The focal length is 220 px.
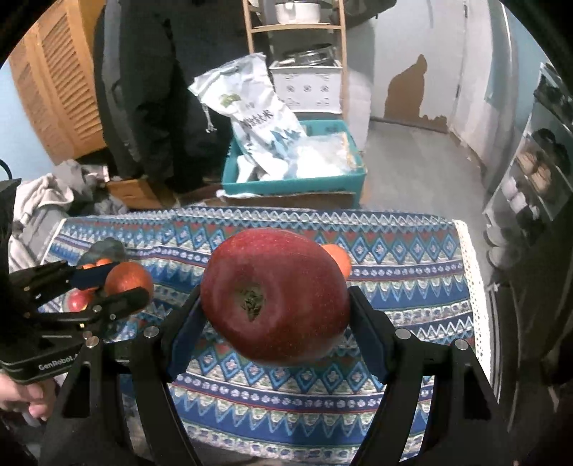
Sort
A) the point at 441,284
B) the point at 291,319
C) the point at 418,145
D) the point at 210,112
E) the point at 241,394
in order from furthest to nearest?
1. the point at 418,145
2. the point at 210,112
3. the point at 441,284
4. the point at 241,394
5. the point at 291,319

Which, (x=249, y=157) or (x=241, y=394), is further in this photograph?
(x=249, y=157)

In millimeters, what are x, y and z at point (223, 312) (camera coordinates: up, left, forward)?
(-34, 23, 89)

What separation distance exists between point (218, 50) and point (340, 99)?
15.63 inches

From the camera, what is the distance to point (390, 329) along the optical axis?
0.074 meters

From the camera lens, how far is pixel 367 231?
36.0 cm

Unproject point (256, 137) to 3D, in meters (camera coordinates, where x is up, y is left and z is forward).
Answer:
(0.240, 0.053, 0.522)

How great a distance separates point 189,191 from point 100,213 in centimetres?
48.3

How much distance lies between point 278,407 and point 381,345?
244 millimetres

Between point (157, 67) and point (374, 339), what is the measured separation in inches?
25.97

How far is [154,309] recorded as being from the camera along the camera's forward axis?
0.306 metres

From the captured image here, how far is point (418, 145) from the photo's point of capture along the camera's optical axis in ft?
3.719

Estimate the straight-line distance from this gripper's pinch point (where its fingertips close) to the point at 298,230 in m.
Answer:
0.252

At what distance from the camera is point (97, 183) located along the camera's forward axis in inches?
31.03

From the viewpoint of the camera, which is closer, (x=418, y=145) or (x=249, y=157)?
(x=249, y=157)

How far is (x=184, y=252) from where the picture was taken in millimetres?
374

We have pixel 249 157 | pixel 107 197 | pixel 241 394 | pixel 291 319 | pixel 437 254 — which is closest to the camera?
pixel 291 319

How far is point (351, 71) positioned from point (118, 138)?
0.955m

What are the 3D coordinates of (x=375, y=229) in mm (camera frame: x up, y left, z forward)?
(5, -171, 359)

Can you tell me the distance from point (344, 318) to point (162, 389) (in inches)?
3.13

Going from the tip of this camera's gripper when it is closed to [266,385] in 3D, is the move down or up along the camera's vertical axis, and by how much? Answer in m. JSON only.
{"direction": "down", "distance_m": 0.171}

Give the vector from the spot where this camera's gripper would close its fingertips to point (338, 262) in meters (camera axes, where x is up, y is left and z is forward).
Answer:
(-0.006, -0.084, 0.167)

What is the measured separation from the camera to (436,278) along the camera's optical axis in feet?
0.969

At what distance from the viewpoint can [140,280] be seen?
0.151 m

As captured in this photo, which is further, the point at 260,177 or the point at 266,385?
the point at 260,177

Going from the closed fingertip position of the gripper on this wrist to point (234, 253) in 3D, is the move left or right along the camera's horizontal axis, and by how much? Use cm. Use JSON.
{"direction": "left", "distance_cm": 1.9}

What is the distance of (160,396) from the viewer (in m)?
0.045
